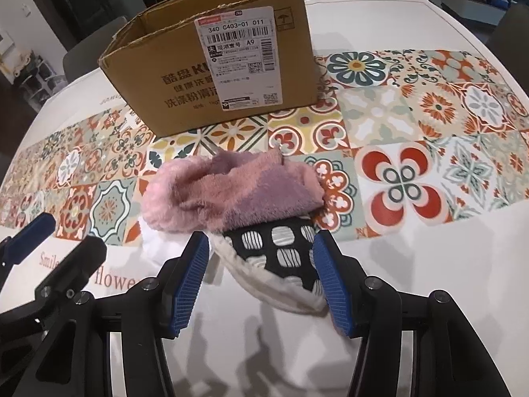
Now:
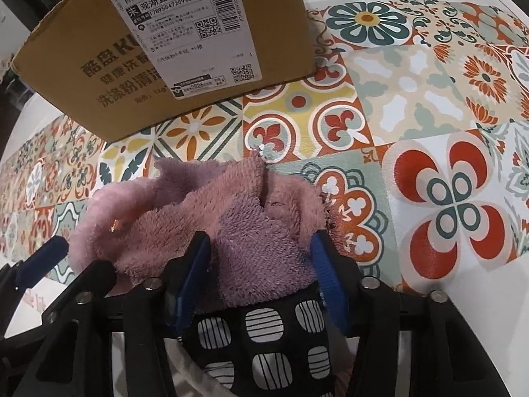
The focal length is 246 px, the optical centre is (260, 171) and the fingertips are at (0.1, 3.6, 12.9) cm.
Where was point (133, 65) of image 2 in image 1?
[201, 82]
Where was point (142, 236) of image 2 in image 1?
[202, 189]
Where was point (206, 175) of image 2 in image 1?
[243, 159]
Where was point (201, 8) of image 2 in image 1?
[253, 55]
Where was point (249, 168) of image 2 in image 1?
[274, 155]
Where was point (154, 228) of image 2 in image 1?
[211, 185]
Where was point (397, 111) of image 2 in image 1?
[367, 128]
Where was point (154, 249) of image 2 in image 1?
[210, 197]
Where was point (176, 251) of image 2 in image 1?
[226, 199]
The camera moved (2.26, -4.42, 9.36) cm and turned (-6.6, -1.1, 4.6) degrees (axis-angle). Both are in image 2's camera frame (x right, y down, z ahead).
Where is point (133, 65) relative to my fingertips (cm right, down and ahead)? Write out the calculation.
Match in image 1: (201, 82)
Lens distortion: too large to triangulate
Depth ~ 14.9 cm
Right of the camera ~ -9.2 cm
Down from the camera ~ -7.7 cm
Offset = (right, down, depth) - fingertips = (-9.2, -7.7, 14.9) - (0.1, 3.6, 12.9) = (-9.3, -11.3, 2.0) cm
Between the fingers? no
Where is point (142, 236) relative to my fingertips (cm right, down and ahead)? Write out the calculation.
Match in image 1: (202, 189)
Lens distortion: too large to triangulate
Depth ~ 13.1 cm
Right of the camera ~ -7.0 cm
Down from the camera ~ 3.8 cm
Offset = (right, down, depth) - fingertips = (-7.0, 3.8, 13.1) - (0.1, 3.6, 12.9) = (-7.1, 0.2, 0.2) cm
Between the fingers? no
